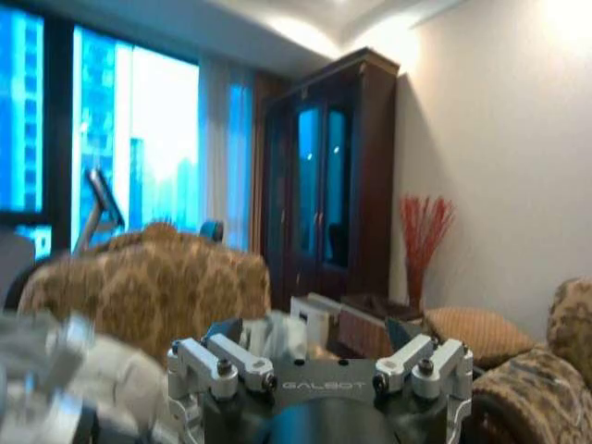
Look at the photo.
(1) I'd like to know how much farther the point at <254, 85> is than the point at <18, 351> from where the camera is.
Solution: 2.22 meters
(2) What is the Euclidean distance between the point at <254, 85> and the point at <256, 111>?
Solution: 0.19 meters
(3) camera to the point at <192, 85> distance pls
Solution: 2.83 meters
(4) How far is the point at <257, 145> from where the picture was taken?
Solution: 3.08 meters
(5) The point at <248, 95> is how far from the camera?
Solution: 3.03 meters
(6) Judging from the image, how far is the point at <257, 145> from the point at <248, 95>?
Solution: 0.38 meters
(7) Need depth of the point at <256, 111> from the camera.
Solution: 3.06 meters
